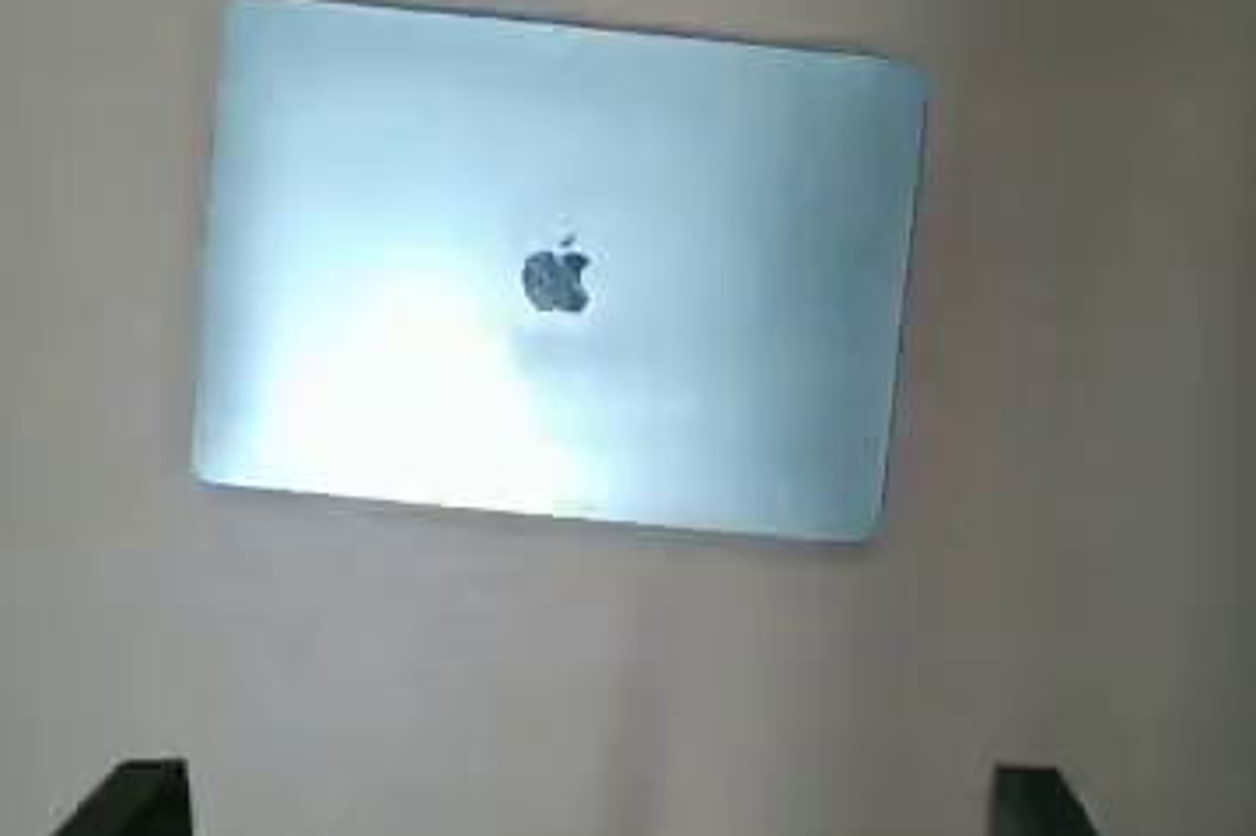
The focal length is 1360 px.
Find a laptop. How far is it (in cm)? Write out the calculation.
Location: (551, 271)
Opposite edges: (208, 236), (901, 299)
Size in pixels = √((901 - 208)² + (299 - 236)²) = 696 px
Real size ≈ 30.5 cm
Distance from the camera = focal length × real size / size in pixels = 1360 × 30.5 / 696 = 59.6 cm
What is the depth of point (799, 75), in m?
0.593
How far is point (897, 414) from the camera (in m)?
0.608
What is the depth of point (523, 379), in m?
0.600
